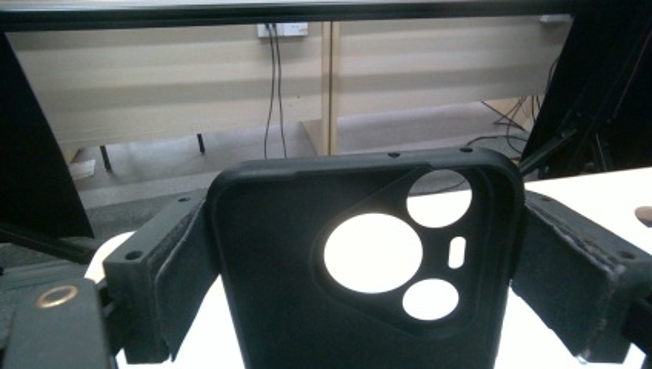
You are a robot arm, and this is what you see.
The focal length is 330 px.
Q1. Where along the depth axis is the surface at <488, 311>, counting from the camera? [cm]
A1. 9.2 cm

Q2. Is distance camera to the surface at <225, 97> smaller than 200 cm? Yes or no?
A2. yes

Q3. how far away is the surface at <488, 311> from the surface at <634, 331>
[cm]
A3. 3.3 cm

